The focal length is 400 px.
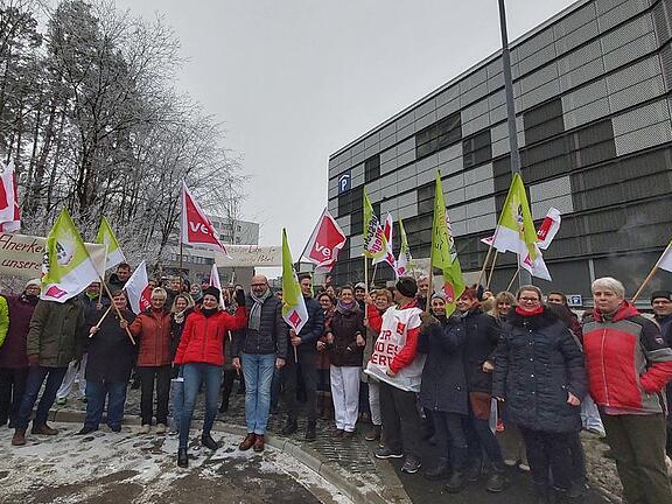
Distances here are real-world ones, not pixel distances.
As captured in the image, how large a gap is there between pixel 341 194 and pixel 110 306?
41475mm

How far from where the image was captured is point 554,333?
378 cm

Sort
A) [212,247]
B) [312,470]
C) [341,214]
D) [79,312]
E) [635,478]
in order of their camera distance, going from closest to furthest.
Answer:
[635,478], [312,470], [79,312], [212,247], [341,214]

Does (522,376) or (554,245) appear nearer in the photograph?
(522,376)

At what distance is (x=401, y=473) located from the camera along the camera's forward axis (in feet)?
14.6

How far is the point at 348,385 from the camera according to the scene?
5.75m

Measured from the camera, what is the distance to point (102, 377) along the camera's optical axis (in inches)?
214

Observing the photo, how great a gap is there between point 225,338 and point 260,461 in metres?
1.58

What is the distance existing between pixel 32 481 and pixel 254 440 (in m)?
2.41

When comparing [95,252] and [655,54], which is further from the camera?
[655,54]

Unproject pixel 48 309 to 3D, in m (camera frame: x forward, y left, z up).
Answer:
(5.26, 3.99, -0.80)

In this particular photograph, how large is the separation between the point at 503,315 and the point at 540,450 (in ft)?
6.13

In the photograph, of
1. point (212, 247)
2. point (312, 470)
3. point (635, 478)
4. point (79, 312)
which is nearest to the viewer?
point (635, 478)

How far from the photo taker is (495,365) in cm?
406

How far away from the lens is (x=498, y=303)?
17.9ft

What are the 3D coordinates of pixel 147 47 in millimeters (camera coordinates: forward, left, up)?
(16395, 7984, 8647)

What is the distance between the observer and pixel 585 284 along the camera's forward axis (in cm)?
2420

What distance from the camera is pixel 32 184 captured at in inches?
561

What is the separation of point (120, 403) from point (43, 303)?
1.77m

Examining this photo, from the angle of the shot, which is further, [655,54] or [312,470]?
[655,54]

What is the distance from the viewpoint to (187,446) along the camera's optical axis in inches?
193

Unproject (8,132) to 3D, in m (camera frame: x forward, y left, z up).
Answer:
(12.89, 11.23, 4.10)

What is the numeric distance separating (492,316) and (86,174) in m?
15.8
